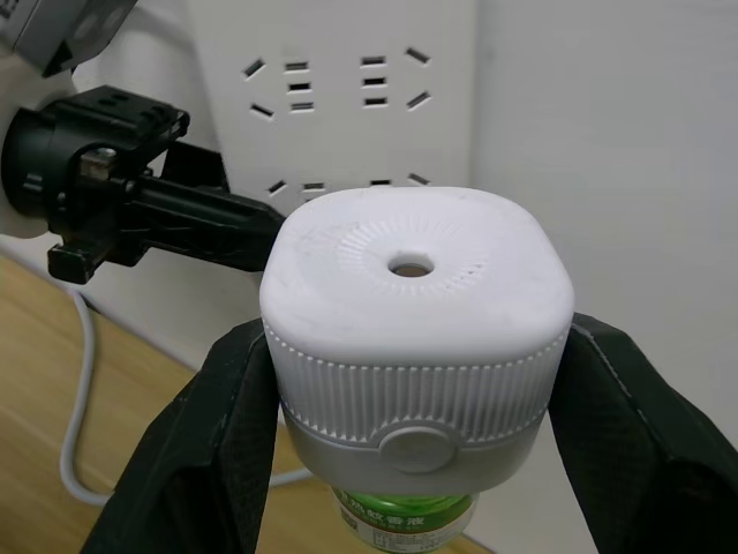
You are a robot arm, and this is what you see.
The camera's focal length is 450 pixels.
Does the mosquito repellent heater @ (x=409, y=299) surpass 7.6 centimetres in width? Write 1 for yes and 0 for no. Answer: 0
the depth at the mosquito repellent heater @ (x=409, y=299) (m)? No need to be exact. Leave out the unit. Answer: 0.08
